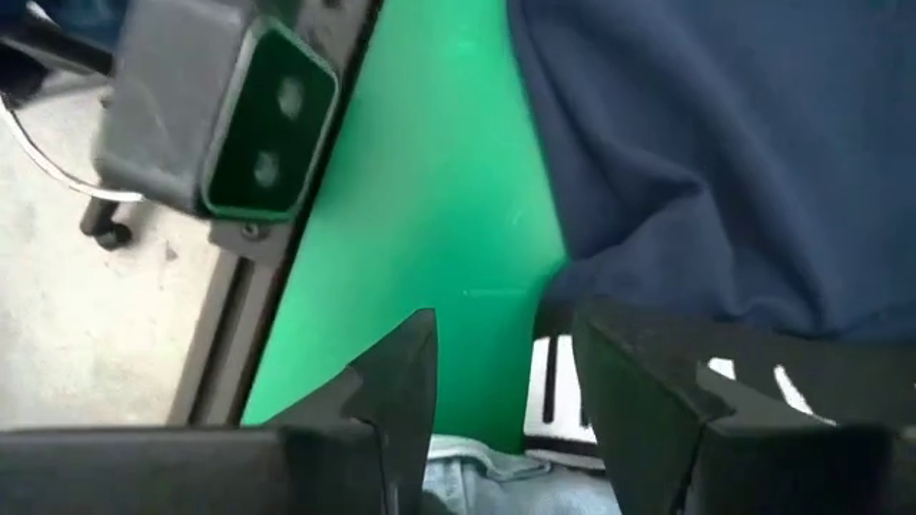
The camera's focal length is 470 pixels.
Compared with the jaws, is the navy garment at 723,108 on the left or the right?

From what I can see, right.

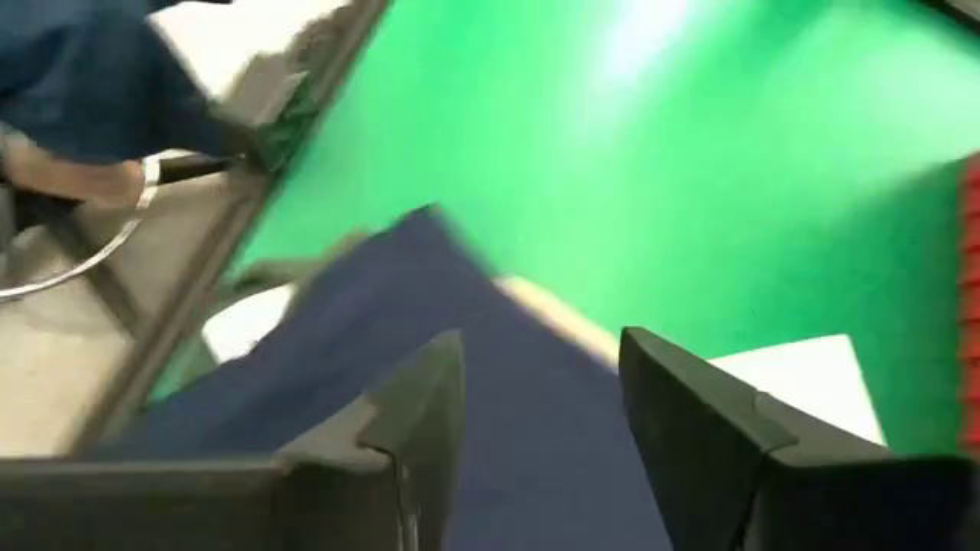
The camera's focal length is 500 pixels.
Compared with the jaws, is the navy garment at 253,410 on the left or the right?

From what I can see, left.

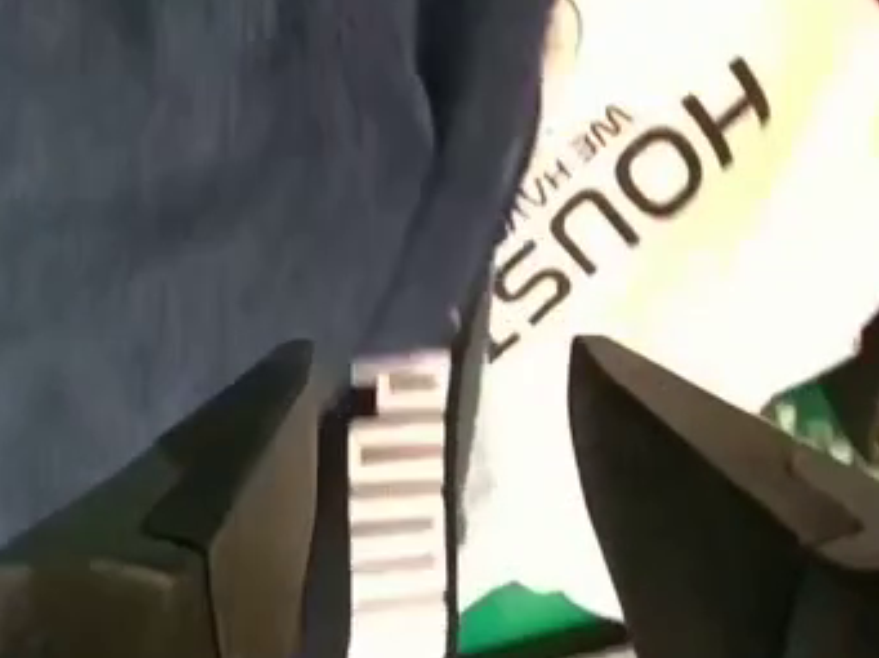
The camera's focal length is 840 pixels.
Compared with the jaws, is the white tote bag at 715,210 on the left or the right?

From what I can see, right.

